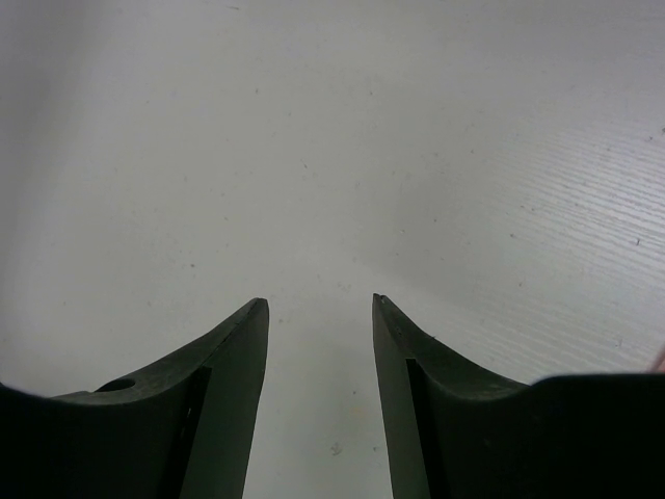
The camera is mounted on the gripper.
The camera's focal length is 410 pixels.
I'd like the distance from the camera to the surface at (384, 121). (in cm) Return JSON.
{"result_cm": 27.3}

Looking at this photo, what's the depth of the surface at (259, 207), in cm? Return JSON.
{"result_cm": 30.8}

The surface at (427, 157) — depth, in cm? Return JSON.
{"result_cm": 25.8}

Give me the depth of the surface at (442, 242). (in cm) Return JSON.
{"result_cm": 24.9}

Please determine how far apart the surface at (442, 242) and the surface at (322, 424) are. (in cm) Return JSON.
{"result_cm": 14.1}

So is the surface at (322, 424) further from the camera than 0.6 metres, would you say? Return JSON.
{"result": false}

